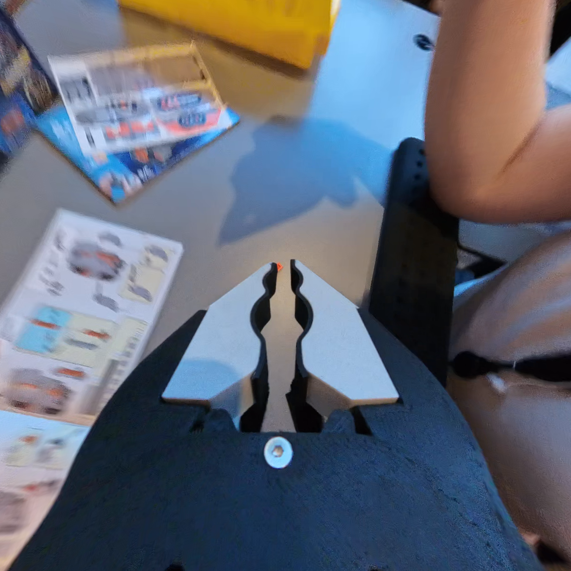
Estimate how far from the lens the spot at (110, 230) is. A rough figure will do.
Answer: 0.25 m.
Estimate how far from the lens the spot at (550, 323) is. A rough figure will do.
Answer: 0.22 m.
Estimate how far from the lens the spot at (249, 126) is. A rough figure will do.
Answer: 0.31 m.
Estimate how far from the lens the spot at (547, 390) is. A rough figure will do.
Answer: 0.21 m.
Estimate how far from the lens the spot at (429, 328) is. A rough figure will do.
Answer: 0.27 m.
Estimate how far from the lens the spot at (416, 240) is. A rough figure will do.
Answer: 0.29 m.
